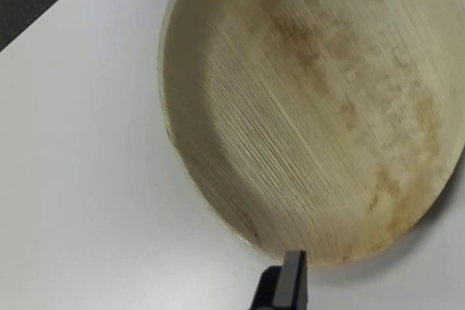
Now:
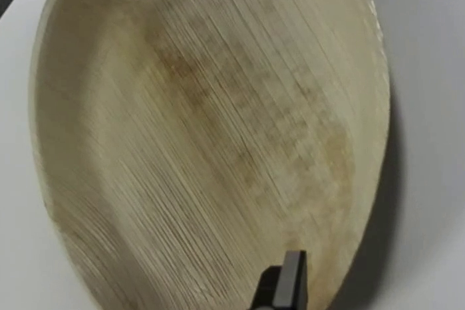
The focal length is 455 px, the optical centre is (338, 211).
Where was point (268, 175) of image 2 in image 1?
[366, 123]
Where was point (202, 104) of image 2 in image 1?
[312, 64]
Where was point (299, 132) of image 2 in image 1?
[395, 94]
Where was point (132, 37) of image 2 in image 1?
[250, 3]
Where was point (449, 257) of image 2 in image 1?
out of view
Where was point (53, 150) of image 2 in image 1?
[175, 90]
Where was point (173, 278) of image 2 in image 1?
[276, 195]
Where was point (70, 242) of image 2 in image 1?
[190, 165]
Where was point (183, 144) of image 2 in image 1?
[293, 94]
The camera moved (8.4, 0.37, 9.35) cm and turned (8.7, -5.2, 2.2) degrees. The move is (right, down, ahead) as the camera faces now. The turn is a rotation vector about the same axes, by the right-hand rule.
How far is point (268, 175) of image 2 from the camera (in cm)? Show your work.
Same point in image 1: (366, 123)
Lens distortion: small
Corrected for the turn = (366, 123) rotated by (-8.7, 5.2, -2.2) degrees = (405, 191)
Parallax in x = 405 - 268 = 137 px
Pixels from centre = 405 - 338 = 67 px
Depth = (focal length · move right - pixels from centre · move ahead) / parallax = (455 · 8.4 - 67 · 9.35) / 137 = (3822 - 626.45) / 137 = 3195.55 / 137 = 23.3 cm
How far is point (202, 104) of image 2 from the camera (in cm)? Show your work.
Same point in image 1: (312, 64)
Lens distortion: small
Corrected for the turn = (312, 64) rotated by (-8.7, 5.2, -2.2) degrees = (349, 138)
Parallax in x = 349 - 202 = 147 px
Pixels from centre = 349 - 338 = 11 px
Depth = (focal length · move right - pixels from centre · move ahead) / parallax = (455 · 8.4 - 11 · 9.35) / 147 = (3822 - 102.85) / 147 = 3719.15 / 147 = 25.3 cm
